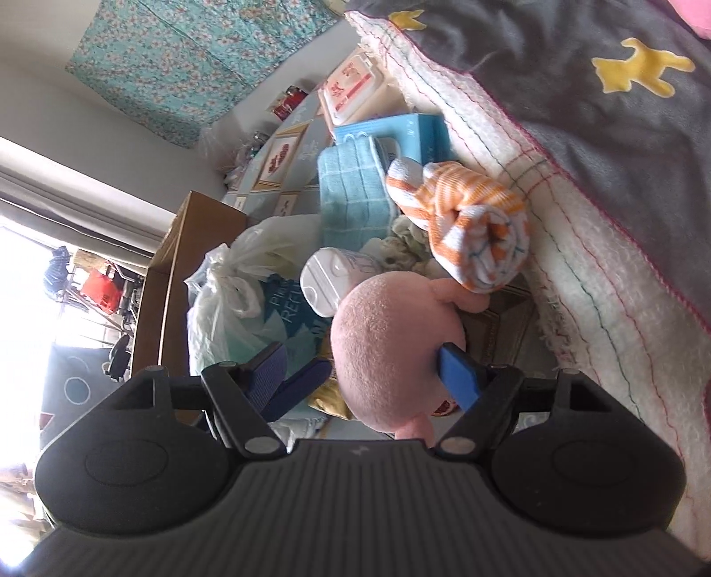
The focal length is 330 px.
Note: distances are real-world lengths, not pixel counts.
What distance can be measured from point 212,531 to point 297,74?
80.42 inches

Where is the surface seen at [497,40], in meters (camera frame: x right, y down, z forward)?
(0.110, -0.186, 0.203)

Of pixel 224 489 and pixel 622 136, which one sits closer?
pixel 224 489

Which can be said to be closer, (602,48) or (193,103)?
(602,48)

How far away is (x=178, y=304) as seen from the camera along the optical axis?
1.353 ft

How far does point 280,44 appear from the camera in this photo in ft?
4.814

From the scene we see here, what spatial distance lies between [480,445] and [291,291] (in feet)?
0.845

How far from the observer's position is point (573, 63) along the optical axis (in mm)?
161

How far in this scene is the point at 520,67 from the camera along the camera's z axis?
18.2 centimetres

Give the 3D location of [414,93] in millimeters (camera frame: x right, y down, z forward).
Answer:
(49, -159, 264)

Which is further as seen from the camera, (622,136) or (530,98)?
(530,98)

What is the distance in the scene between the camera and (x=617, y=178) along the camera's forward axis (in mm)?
124

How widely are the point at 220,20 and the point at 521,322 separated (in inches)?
75.74

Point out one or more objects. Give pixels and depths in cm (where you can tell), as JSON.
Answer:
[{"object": "orange-striped rolled cloth", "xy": [475, 231]}, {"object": "folded teal towel", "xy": [350, 190], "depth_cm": 31.2}, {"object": "plastic bag", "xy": [231, 284], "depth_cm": 31.1}, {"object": "white bottle", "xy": [324, 284], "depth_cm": 25.5}, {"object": "grey blanket", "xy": [577, 111], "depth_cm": 14.9}, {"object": "pink plush toy", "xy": [386, 350]}]

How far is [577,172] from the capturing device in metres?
0.136

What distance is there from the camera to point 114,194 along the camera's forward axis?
1389 millimetres

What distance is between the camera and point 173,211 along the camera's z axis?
1.606m

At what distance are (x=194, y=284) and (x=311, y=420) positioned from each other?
205mm
